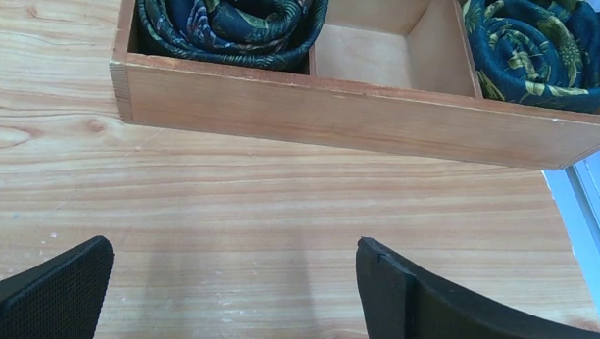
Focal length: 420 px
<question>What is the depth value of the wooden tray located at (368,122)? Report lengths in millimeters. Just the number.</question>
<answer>224</answer>
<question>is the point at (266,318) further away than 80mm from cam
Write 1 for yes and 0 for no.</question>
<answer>1</answer>
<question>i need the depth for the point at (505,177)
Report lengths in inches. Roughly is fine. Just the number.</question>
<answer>10</answer>
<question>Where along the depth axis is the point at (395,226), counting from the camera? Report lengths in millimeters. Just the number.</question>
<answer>229</answer>
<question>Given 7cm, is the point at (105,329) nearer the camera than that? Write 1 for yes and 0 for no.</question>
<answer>0</answer>
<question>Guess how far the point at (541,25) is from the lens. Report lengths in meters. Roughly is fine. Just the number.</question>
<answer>0.26</answer>
